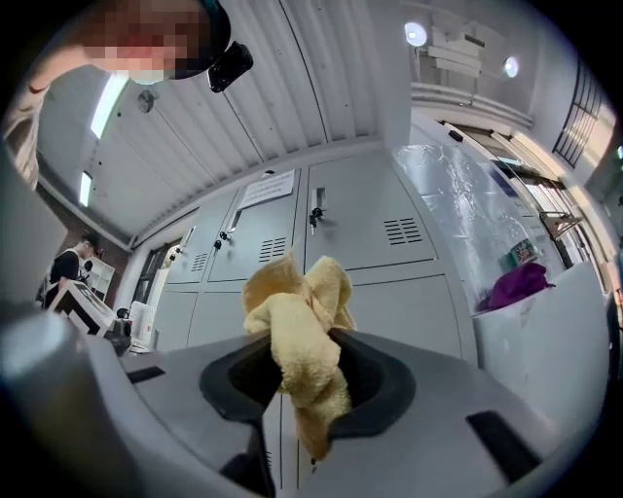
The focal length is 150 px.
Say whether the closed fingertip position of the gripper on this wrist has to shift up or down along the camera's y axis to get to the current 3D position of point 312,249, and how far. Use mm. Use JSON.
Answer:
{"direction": "up", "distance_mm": 60}

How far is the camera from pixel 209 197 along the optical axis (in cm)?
152.6

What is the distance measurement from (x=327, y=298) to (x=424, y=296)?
0.203 m

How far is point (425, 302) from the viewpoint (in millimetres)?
196

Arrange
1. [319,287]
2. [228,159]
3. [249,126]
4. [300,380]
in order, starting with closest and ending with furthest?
1. [300,380]
2. [319,287]
3. [249,126]
4. [228,159]

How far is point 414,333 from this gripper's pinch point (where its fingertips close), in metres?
0.193

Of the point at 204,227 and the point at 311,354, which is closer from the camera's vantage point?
the point at 311,354

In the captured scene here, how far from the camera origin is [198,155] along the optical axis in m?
1.236

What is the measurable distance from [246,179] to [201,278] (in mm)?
1383

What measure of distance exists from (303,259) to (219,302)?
0.756ft

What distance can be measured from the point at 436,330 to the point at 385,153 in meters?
0.532

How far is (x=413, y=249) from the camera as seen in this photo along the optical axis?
24.5 centimetres

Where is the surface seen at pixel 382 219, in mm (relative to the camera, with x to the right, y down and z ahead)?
(154, -73, 298)

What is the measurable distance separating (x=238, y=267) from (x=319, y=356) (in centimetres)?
33.5

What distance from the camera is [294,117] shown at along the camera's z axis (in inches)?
41.19

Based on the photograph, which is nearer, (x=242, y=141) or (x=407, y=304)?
(x=407, y=304)

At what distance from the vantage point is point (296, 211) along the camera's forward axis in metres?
0.386

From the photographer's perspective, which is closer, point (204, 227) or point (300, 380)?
point (300, 380)

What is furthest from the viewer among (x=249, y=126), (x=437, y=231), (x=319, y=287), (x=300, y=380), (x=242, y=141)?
(x=242, y=141)

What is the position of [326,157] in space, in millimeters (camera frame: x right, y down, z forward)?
(142, -894, 1224)

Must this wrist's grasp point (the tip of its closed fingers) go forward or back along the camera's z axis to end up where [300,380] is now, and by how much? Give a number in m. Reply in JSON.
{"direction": "back", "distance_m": 0.042}

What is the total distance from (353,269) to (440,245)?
7.10 inches

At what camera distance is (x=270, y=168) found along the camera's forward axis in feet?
4.365

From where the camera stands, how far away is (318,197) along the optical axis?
38.9 cm

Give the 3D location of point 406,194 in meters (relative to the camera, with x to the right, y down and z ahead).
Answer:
(0.235, -0.146, 0.312)

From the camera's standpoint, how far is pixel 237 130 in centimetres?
110.2

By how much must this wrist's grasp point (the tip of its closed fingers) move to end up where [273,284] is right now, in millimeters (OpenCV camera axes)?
(-23, -28, 7)
